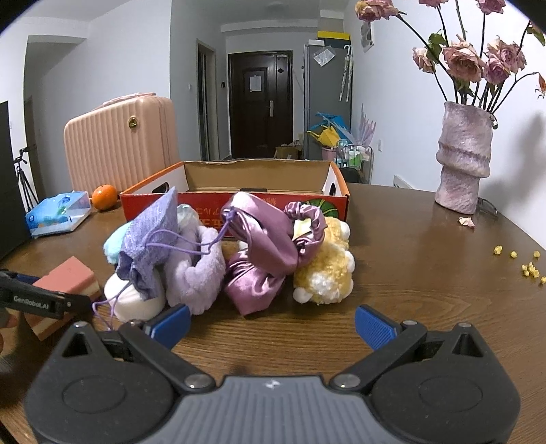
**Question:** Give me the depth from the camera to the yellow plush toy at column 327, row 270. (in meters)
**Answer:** 0.212 m.

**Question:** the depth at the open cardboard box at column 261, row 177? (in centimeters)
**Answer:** Estimated at 52.1 cm.

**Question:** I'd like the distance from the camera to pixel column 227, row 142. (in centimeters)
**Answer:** Roughly 449.6 cm.

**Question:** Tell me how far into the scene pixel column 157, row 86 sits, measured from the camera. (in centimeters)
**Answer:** It's 218.6 cm away.

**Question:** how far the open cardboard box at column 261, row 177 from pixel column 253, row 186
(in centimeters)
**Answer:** Around 2.8 cm.

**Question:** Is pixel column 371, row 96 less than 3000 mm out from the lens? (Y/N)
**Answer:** Y

